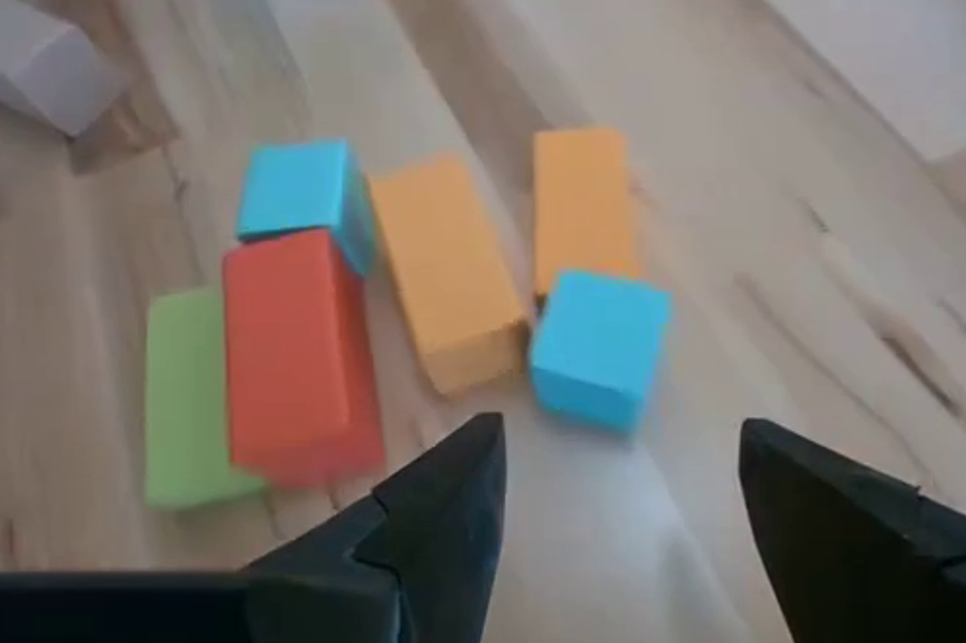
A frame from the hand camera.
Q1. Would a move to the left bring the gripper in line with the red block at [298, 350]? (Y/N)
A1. Y

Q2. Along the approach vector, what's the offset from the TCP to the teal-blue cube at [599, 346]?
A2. 4.5 cm forward.

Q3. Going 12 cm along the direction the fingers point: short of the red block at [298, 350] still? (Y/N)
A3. N

